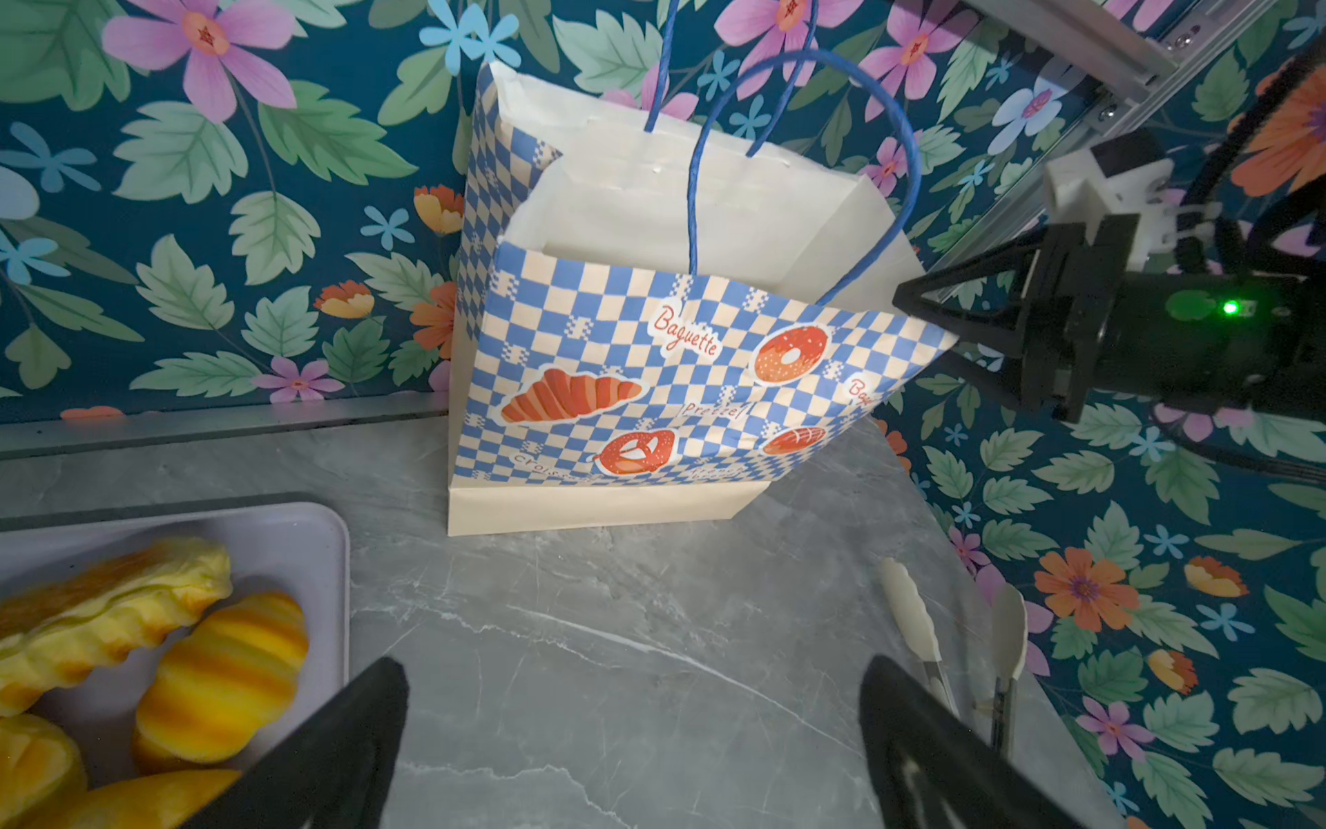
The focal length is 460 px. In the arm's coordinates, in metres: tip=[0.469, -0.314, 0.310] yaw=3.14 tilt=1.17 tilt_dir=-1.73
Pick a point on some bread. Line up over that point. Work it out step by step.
Bread: at (222, 675)
Going straight down, the gripper lands at: (478, 780)
Offset right in the picture ≈ -0.149 m
Offset up in the picture ≈ 0.040 m
Picture right, in the arm's axes = (cos(yaw), sin(yaw)) = (cos(3.14), sin(3.14)) = (-1.000, 0.002)
Picture up, in the arm's axes = (-sin(yaw), cos(yaw)) = (-0.002, -1.000)
Move = offset right * picture right + offset up * picture up = -0.149 * (-1.000, 0.002) + 0.040 * (-0.002, -1.000) = (0.149, -0.040) m
New position = tip + move = (0.469, -0.314) + (0.149, -0.040) = (0.618, -0.354) m
Distance to move = sqrt(0.149^2 + (-0.040)^2) = 0.154 m
Lined up already (within 0.02 m)? 0.154 >= 0.02, so no
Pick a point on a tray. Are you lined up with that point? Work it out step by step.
Tray: at (315, 530)
Going straight down, the gripper lands at: (478, 780)
Offset right in the picture ≈ -0.147 m
Offset up in the picture ≈ 0.141 m
Picture right, in the arm's axes = (cos(yaw), sin(yaw)) = (cos(3.14), sin(3.14)) = (-1.000, 0.002)
Picture up, in the arm's axes = (-sin(yaw), cos(yaw)) = (-0.002, -1.000)
Move = offset right * picture right + offset up * picture up = -0.147 * (-1.000, 0.002) + 0.141 * (-0.002, -1.000) = (0.147, -0.141) m
New position = tip + move = (0.469, -0.314) + (0.147, -0.141) = (0.616, -0.455) m
Distance to move = sqrt(0.147^2 + (-0.141)^2) = 0.204 m
Lined up (within 0.02 m)? 0.204 >= 0.02, so no
